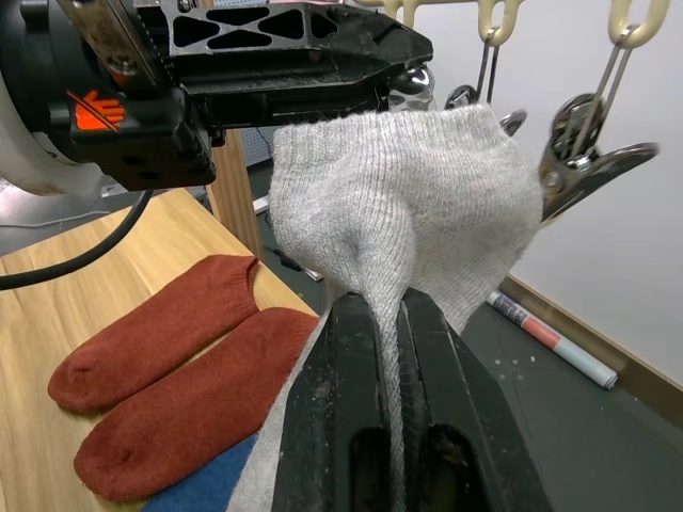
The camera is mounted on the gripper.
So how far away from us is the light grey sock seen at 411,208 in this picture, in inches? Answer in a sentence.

The depth is 3.9 in.

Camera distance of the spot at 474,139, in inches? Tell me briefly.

Maybe 4.3 in.

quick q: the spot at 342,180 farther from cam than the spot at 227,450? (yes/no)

no

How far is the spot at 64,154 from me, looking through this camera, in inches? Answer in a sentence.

It's roughly 5.0 in from the lens.

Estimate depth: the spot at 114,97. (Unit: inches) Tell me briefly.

Estimated at 4.3 in.

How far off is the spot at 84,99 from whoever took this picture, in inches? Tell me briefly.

Estimated at 4.3 in.

